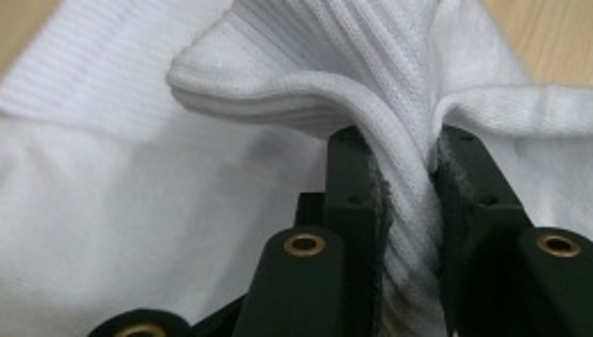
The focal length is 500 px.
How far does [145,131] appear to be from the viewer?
0.533ft

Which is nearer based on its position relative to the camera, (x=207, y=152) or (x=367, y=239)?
(x=367, y=239)

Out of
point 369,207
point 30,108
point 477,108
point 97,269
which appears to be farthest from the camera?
point 30,108

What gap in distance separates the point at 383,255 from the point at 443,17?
7.6 cm

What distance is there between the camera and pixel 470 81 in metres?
0.134

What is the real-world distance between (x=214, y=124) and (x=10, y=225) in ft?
0.200

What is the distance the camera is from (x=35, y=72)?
17.1 cm

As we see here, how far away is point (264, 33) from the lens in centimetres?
11.8

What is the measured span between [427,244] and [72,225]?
10.2cm

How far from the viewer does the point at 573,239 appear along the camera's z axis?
69 millimetres

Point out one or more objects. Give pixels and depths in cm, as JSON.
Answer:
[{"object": "table", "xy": [580, 33], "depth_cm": 17.8}, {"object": "white sock", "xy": [353, 8], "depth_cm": 9.4}]

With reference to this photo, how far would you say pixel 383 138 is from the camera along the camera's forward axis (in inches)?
3.70

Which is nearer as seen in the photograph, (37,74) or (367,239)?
(367,239)

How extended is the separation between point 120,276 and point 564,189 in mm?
119

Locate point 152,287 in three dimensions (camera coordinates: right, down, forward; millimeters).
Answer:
(-37, 31, 139)

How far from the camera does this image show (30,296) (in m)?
0.140

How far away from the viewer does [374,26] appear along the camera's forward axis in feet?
0.308

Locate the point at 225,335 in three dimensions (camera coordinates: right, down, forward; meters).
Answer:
(-0.009, 0.022, 0.069)
